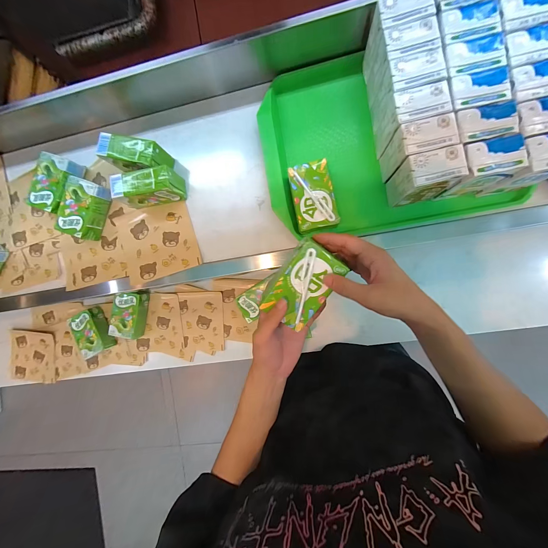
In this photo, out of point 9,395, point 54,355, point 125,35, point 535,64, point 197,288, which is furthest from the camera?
point 9,395

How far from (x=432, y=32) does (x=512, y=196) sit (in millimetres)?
267

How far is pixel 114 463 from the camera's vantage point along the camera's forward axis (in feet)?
5.122

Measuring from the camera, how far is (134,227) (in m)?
0.500

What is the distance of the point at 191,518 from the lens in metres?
0.309

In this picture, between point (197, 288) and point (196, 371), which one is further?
point (196, 371)

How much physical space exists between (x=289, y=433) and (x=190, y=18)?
1.777m

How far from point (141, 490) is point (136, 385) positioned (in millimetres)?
648

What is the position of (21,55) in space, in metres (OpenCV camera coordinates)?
(-0.694, -0.598, 0.697)

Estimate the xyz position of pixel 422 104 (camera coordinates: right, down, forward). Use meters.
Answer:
(0.188, -0.214, 0.321)

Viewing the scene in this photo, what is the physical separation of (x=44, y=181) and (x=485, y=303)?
91.0 cm

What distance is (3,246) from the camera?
1.787 feet

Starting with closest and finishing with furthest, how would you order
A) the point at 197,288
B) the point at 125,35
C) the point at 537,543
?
the point at 537,543, the point at 197,288, the point at 125,35

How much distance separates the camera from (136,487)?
151.1cm

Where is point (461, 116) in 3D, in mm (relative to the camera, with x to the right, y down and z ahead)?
(232, -195, 315)

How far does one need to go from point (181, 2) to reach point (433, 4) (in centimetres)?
149.2

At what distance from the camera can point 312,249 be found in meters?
0.298

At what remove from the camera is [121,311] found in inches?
23.50

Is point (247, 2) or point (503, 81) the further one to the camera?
point (247, 2)

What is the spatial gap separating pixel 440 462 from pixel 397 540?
0.069 metres

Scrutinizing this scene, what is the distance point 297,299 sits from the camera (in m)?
0.318

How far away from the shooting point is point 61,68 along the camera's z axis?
768mm
